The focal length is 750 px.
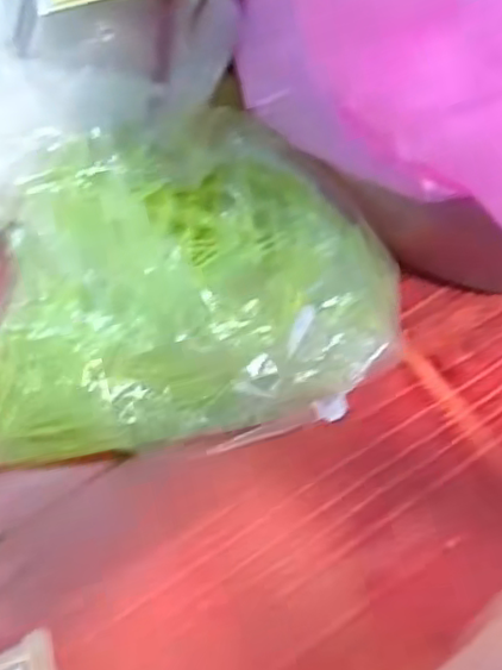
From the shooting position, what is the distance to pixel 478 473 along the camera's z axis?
0.357 meters

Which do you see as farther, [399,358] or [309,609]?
[399,358]

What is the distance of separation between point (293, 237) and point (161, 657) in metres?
0.203

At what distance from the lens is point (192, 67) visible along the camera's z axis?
14.32 inches

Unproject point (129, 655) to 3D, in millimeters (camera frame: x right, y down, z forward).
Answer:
(-51, 136, 329)

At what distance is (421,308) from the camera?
392 millimetres

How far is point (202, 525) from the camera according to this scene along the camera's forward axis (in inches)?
13.92

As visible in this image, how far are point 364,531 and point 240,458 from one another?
6.7cm

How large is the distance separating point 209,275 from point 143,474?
103 mm

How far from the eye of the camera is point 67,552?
0.349 m

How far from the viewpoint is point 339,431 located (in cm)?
36.8

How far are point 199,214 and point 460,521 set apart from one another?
7.85 inches

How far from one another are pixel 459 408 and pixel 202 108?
19.8 cm

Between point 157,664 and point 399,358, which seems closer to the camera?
point 157,664

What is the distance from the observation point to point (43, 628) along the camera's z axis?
0.331m

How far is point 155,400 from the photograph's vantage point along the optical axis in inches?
14.13

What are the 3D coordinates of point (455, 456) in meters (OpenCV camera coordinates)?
(0.099, 0.059, 0.361)

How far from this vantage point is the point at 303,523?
1.157 ft

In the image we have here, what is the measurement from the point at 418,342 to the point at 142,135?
0.583 feet

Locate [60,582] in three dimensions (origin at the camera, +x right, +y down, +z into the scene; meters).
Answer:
(-0.084, 0.109, 0.342)

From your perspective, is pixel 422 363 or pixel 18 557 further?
pixel 422 363
